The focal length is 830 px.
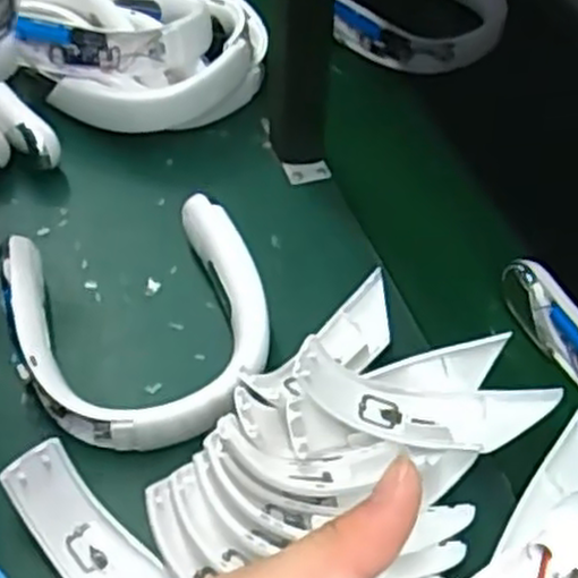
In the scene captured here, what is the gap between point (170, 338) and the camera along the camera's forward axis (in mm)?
680

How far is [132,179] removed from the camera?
79.4 centimetres

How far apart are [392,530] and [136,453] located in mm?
430

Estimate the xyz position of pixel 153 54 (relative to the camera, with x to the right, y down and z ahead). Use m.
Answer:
(-0.128, -0.222, 0.782)

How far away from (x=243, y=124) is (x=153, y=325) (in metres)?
0.27

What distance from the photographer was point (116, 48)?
2.527 feet

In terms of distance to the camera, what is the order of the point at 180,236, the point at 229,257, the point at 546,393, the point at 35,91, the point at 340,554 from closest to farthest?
1. the point at 340,554
2. the point at 546,393
3. the point at 229,257
4. the point at 180,236
5. the point at 35,91

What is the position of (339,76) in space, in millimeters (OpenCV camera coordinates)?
(58, -246, 949)

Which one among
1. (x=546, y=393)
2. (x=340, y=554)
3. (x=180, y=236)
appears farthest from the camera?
(x=180, y=236)

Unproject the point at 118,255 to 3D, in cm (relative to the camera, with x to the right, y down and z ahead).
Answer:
(-14.5, -2.9, 71.5)

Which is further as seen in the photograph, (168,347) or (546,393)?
(168,347)

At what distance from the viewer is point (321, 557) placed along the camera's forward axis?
201 millimetres

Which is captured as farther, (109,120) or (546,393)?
(109,120)

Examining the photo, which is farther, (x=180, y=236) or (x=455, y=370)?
(x=180, y=236)

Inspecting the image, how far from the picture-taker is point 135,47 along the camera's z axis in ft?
2.54

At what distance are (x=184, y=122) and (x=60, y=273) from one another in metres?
0.20

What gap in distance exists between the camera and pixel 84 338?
0.67 m

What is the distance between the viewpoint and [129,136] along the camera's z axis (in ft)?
2.67

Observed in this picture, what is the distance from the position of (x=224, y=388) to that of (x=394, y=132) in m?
0.46

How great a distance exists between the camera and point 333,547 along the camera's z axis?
0.20 meters

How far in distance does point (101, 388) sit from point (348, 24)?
50.0 centimetres

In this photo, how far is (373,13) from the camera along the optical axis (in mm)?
908

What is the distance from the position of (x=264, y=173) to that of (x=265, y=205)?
4.6 cm
